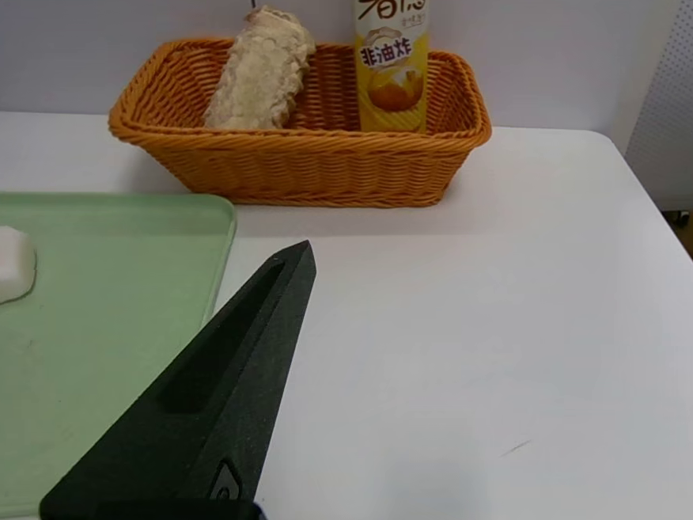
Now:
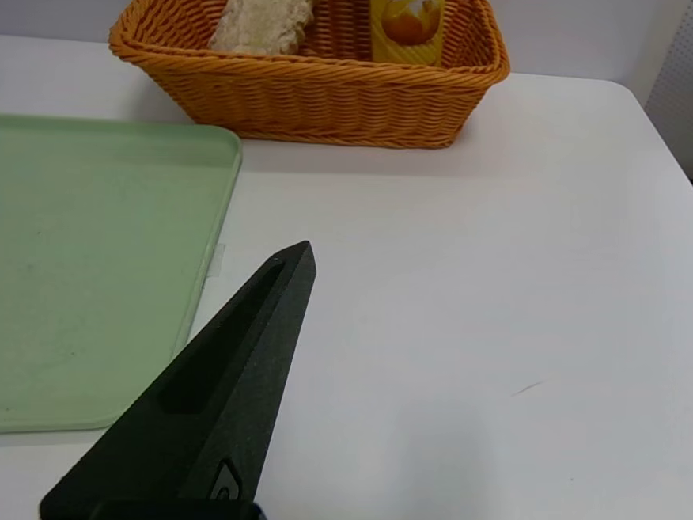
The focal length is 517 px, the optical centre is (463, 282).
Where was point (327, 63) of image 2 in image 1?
[317, 135]
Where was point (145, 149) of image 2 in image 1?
[143, 219]
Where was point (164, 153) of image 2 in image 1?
[160, 223]
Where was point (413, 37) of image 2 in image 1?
[398, 104]
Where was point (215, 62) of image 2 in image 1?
[210, 139]
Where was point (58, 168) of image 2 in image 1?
[58, 242]
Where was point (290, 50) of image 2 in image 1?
[282, 118]
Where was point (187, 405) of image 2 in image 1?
on the gripper
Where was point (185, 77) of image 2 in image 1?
[181, 153]
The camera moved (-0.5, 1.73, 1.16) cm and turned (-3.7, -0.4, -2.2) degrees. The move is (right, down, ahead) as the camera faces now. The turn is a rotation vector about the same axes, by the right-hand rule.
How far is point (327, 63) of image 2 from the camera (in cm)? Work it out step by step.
Same point in image 1: (317, 135)
Lens distortion: small
With the camera's turn undone = (317, 135) rotated by (3.7, 0.4, 2.2) degrees = (324, 93)
Disparity in y = 93 - 63 = 30 px
Pixels from centre = 93 - 282 = -189 px
Depth = (focal length · move down - pixels from centre · move ahead) / disparity = (517 · 1.73 - (-189) · 1.16) / 30 = (894.41 - (-219.24)) / 30 = 1113.65 / 30 = 37.1 cm
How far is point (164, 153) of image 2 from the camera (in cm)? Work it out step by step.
Same point in image 1: (160, 223)
Lens distortion: small
With the camera's turn undone = (160, 223) rotated by (3.7, 0.4, 2.2) degrees = (165, 178)
Disparity in y = 178 - 153 = 25 px
Pixels from centre = 178 - 282 = -104 px
Depth = (focal length · move down - pixels from centre · move ahead) / disparity = (517 · 1.73 - (-104) · 1.16) / 25 = (894.41 - (-120.64)) / 25 = 1015.05 / 25 = 40.6 cm
